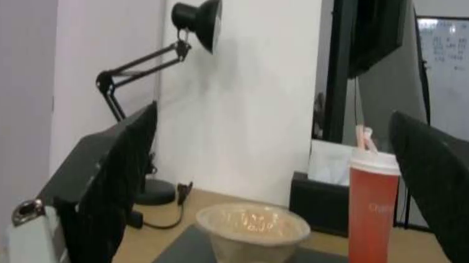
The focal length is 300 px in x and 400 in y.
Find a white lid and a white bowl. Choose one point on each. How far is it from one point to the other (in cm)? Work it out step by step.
White lid: pixel (363, 159), depth ≈ 48.7 cm
White bowl: pixel (260, 249), depth ≈ 51.6 cm
Offset in the image plane ≈ 20.3 cm
Depth offset = 51.6 − 48.7 = 2.9 cm
Total distance = √(offset in the image plane² + depth offset²) = √(20.3² + 2.9²) = 20.5 cm
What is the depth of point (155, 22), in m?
1.03
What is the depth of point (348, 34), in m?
1.05
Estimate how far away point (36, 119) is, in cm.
104.7
